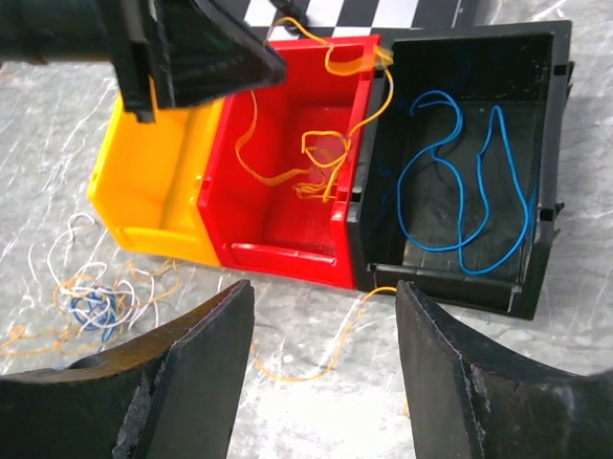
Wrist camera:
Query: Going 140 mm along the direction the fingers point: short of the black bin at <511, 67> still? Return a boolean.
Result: true
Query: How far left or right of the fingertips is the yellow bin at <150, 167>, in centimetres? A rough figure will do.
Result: left 18 cm
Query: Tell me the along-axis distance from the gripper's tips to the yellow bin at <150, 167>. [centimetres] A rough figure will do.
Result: approx. 23 cm
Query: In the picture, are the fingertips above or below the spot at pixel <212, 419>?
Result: above
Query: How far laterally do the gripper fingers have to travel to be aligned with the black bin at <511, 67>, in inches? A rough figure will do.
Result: right 5 in
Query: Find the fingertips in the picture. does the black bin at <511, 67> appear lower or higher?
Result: higher
